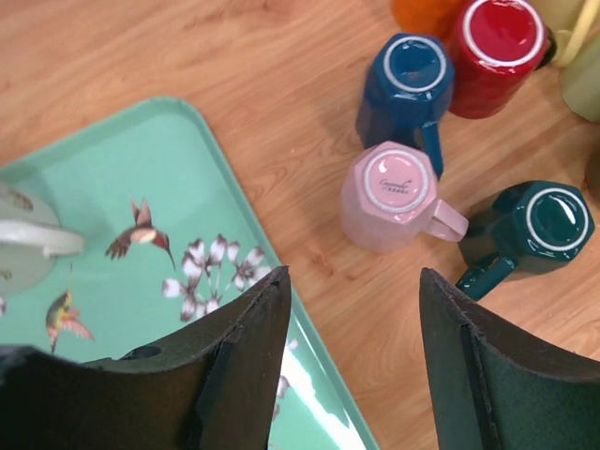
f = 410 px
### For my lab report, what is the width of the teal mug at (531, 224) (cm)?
6.8 cm

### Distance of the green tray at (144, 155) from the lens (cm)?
39.8 cm

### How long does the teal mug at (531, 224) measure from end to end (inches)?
4.6 in

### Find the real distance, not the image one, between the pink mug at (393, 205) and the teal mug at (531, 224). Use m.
0.101 m

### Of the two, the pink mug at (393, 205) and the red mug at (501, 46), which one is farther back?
the red mug

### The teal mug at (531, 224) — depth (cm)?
29.2 cm

